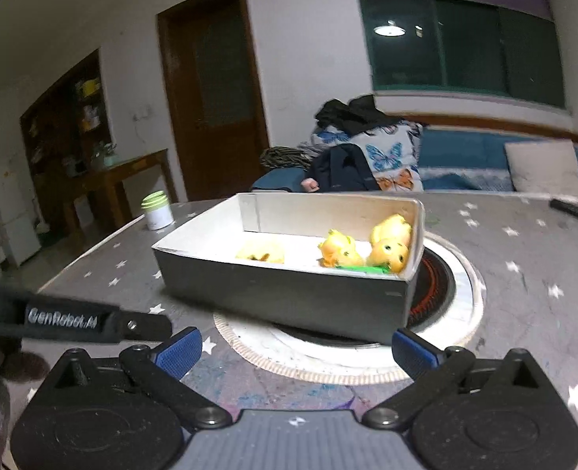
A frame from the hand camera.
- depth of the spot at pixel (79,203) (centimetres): 337.6
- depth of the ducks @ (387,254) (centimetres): 28.6
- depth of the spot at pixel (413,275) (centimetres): 20.9
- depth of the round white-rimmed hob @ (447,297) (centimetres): 27.6
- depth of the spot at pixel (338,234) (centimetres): 34.8
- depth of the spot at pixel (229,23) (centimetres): 196.9
